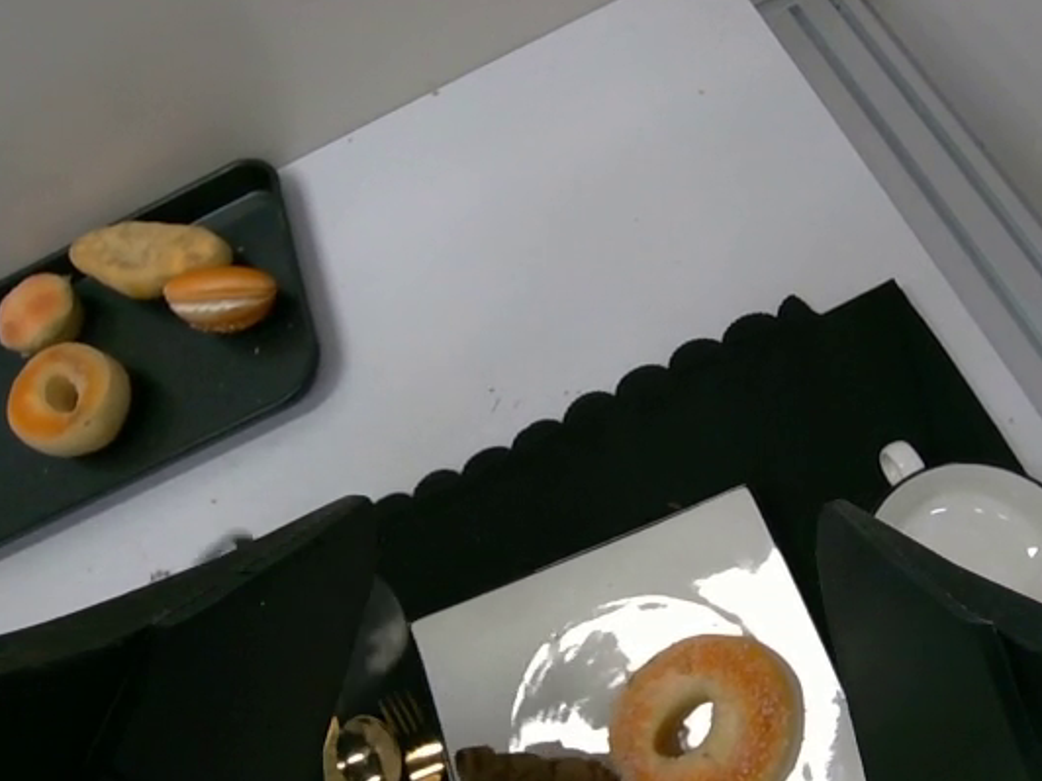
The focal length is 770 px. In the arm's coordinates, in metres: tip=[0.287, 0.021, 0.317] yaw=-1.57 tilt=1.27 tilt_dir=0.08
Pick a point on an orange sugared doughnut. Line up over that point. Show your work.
Orange sugared doughnut: at (708, 729)
Spot straight below the gripper: (751, 650)
Error right in the picture ≈ -0.024 m
Error up in the picture ≈ -0.036 m
Picture right, in the arm's axes = (cos(yaw), sin(yaw)) = (cos(-1.57), sin(-1.57)) = (0.001, -1.000)
Picture up, in the arm's axes = (-sin(yaw), cos(yaw)) = (1.000, 0.001)
Move = error right · picture right + error up · picture up = -0.024 · (0.001, -1.000) + (-0.036) · (1.000, 0.001) = (-0.036, 0.024) m
Goal = tip + move = (0.287, 0.021) + (-0.036, 0.024) = (0.251, 0.045) m
Length of the move = √((-0.036)² + 0.024²) = 0.043 m
Lined up before the move (within 0.02 m)? 0.043 ≥ 0.02, so no
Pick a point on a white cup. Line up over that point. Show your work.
White cup: at (988, 533)
Spot straight below the gripper: (751, 650)
Error right in the picture ≈ 0.119 m
Error up in the picture ≈ 0.053 m
Picture right, in the arm's axes = (cos(yaw), sin(yaw)) = (cos(-1.57), sin(-1.57)) = (0.001, -1.000)
Picture up, in the arm's axes = (-sin(yaw), cos(yaw)) = (1.000, 0.001)
Move = error right · picture right + error up · picture up = 0.119 · (0.001, -1.000) + 0.053 · (1.000, 0.001) = (0.053, -0.119) m
Goal = tip + move = (0.287, 0.021) + (0.053, -0.119) = (0.340, -0.098) m
Length of the move = √(0.053² + (-0.119)²) = 0.130 m
Lined up before the move (within 0.02 m)? 0.130 ≥ 0.02, so no
